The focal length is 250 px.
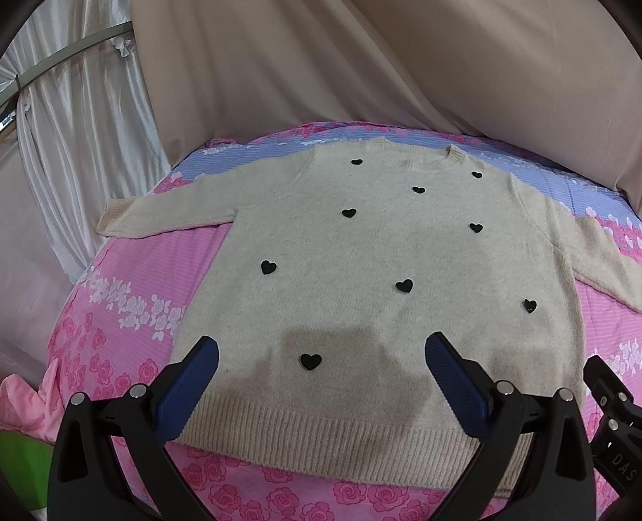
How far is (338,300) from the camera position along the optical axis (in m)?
0.26

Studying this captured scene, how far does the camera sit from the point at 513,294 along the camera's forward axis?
233 mm

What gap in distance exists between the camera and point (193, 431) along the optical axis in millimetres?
185

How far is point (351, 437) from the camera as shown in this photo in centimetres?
17.5

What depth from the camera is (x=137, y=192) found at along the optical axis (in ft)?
1.62

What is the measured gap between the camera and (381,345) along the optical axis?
8.91 inches

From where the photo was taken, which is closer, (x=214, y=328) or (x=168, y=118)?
(x=214, y=328)

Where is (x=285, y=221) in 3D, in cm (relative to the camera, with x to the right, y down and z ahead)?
(-4.9, -5.6, 35.4)

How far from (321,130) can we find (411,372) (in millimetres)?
557

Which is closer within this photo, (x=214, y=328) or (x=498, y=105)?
(x=214, y=328)

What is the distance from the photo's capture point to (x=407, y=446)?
0.16m

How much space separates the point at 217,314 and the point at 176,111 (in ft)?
1.72

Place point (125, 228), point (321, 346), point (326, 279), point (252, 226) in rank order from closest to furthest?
point (321, 346) < point (326, 279) < point (252, 226) < point (125, 228)

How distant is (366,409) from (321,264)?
0.17 metres

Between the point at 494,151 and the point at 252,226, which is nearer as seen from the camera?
the point at 252,226

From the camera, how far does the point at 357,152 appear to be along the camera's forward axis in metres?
0.44

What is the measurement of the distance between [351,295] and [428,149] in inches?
13.58

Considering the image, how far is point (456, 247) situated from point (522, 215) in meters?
0.16

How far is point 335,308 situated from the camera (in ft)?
0.85

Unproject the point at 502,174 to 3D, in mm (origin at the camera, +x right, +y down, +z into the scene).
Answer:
(329, -159, 357)

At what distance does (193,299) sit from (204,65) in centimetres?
52.9

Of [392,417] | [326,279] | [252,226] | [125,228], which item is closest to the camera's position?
[392,417]

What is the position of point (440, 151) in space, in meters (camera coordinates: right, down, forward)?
(0.229, -0.210, 0.417)
